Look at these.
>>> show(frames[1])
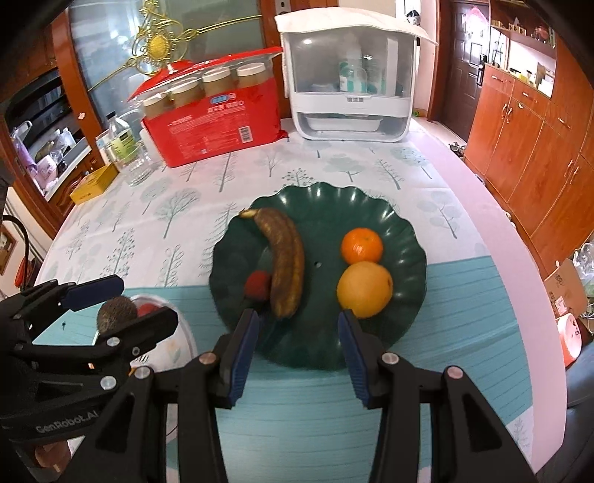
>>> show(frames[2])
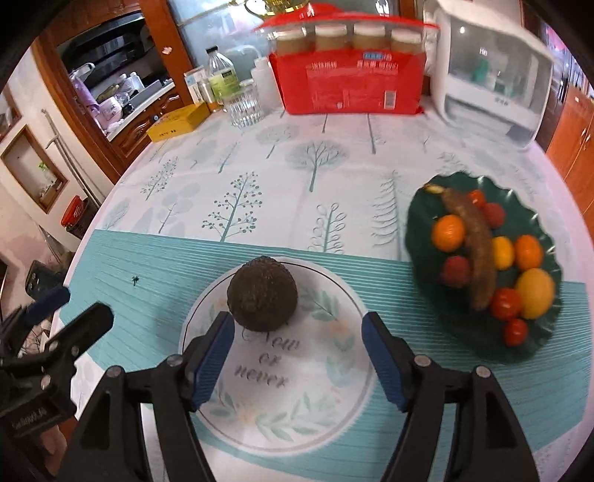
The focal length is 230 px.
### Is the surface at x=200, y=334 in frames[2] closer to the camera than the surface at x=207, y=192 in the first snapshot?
yes

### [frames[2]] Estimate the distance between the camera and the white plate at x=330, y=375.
about 178 mm

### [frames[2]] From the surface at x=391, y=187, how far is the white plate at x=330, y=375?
about 234 mm

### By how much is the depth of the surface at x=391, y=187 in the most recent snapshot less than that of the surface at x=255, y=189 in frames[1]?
88 mm

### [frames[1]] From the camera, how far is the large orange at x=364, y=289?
about 189 mm

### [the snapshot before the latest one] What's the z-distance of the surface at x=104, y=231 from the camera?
about 353 mm

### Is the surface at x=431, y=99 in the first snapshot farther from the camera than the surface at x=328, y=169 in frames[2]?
yes

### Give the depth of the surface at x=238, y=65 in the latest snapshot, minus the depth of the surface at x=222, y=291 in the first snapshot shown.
186 mm

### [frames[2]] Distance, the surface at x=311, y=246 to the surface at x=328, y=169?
about 131 mm

